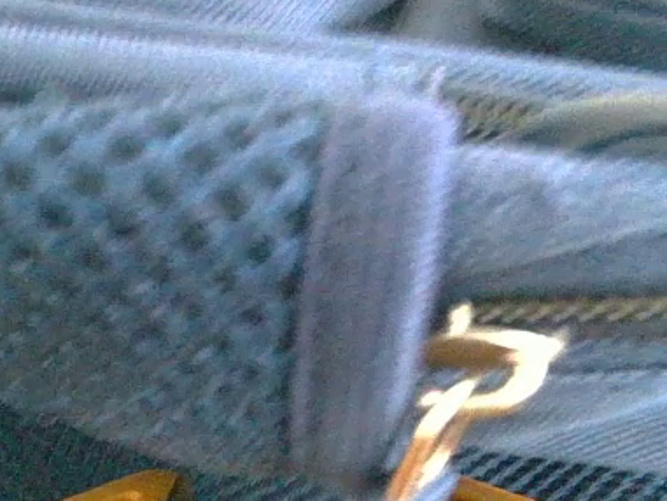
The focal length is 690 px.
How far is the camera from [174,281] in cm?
6.2

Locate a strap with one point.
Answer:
(363, 302)

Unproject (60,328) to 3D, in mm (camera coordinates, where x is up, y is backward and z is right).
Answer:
(-8, -66, -27)

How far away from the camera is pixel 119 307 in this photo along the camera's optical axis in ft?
0.210

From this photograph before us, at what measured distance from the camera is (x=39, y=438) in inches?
3.78

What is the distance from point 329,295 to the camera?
63mm

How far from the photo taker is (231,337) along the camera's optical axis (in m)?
0.065

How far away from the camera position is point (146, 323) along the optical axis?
6.5cm

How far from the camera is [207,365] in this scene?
66mm

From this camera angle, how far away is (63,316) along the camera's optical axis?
0.065m
